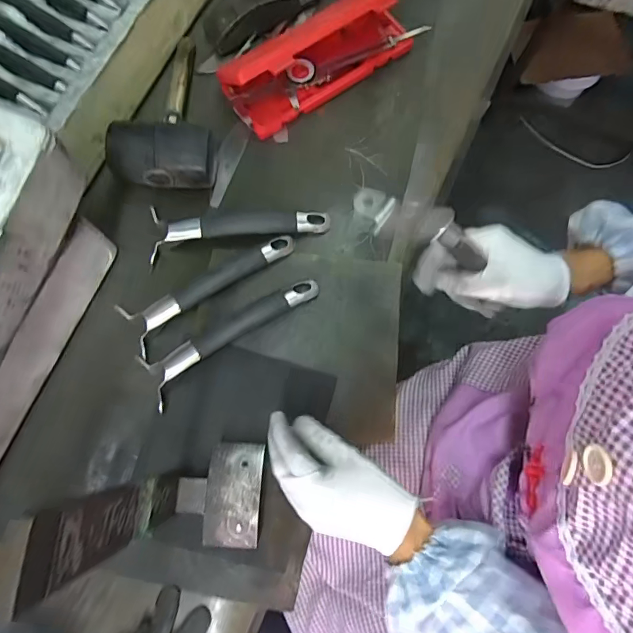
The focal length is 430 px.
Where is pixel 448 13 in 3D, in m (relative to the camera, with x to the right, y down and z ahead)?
(0.190, -0.435, 0.611)

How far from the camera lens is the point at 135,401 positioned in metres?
0.470

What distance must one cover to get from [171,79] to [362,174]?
11.36 inches

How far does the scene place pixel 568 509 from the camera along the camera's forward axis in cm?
24.1

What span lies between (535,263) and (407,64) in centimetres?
37.7

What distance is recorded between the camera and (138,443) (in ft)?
1.499

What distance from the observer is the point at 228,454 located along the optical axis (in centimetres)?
40.8

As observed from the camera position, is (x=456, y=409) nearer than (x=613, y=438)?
No

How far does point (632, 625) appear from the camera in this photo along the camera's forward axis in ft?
0.685

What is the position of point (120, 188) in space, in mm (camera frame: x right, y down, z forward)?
(-233, -152, 506)

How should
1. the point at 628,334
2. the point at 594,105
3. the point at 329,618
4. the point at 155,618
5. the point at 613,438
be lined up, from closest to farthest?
the point at 613,438, the point at 628,334, the point at 155,618, the point at 329,618, the point at 594,105

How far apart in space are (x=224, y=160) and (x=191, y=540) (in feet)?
1.463

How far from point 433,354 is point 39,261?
1.124 metres

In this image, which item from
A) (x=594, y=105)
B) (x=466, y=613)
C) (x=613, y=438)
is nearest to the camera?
(x=613, y=438)

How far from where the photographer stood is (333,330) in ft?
1.604

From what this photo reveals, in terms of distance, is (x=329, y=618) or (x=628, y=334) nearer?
(x=628, y=334)

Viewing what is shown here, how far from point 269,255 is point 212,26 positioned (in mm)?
337

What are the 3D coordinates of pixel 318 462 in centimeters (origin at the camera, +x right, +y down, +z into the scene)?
(0.2, 11.9, 34.6)

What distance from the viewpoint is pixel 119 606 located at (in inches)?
16.67

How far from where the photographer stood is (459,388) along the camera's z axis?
0.481 metres

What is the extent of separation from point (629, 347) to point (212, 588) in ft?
1.369

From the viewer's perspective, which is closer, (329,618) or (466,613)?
(466,613)

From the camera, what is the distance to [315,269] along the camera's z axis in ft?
1.643
